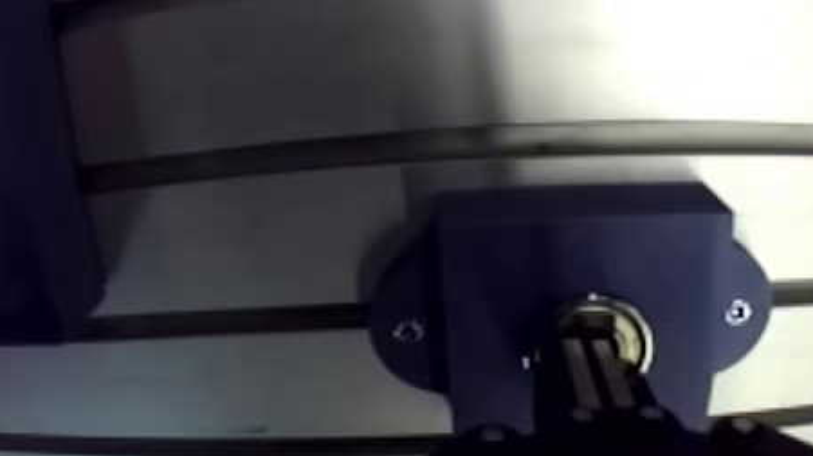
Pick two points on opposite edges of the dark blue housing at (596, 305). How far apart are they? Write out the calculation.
Physical span ≈ 11.6 cm
Opposite edges: (371, 312), (771, 300)
Span in the image = √((771 − 371)² + (312 − 300)²) = 400 px
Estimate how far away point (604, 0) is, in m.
0.163
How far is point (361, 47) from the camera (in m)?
0.168
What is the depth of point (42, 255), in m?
0.163
